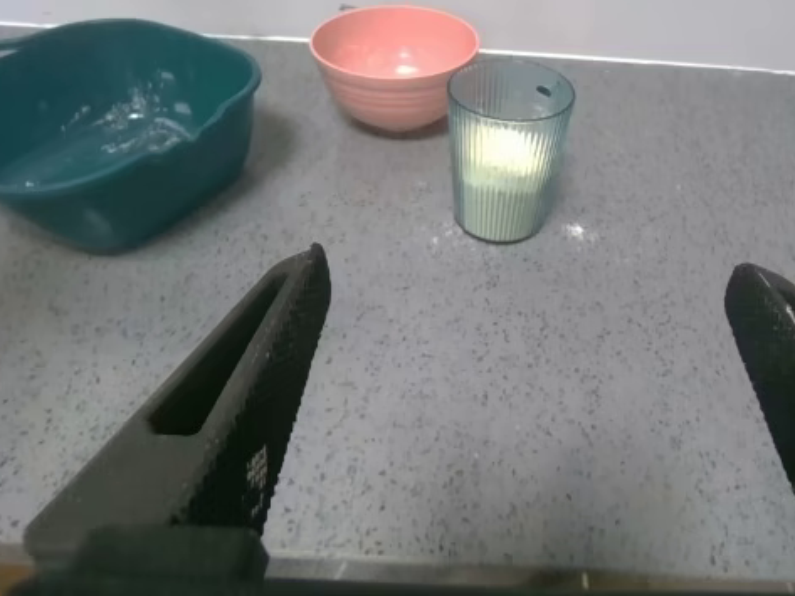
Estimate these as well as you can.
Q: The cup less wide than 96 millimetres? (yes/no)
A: yes
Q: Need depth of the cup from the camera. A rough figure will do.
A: It's 348 millimetres away.
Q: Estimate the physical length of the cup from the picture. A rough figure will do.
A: Roughly 129 millimetres at its longest.
